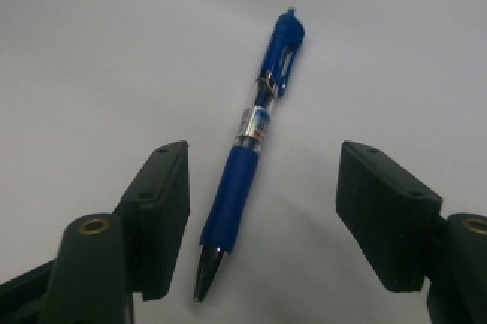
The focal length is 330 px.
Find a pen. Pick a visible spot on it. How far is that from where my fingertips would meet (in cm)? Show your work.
Where the fingertips would meet: at (254, 163), depth ≈ 11.2 cm
Pen: at (218, 236), depth ≈ 10.6 cm
Forward = object depth − fingertip depth = 10.6 − 11.2 = -0.6 cm
Right of the fingertips ≈ -1.2 cm
Down from the fingertips ≈ 2.3 cm
Total distance = √(forward² + right² + down²) = √((-0.6)² + (-1.2)² + 2.3²) = 2.7 cm
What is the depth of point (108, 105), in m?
0.15
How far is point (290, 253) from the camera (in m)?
0.11
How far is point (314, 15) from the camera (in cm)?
18.3
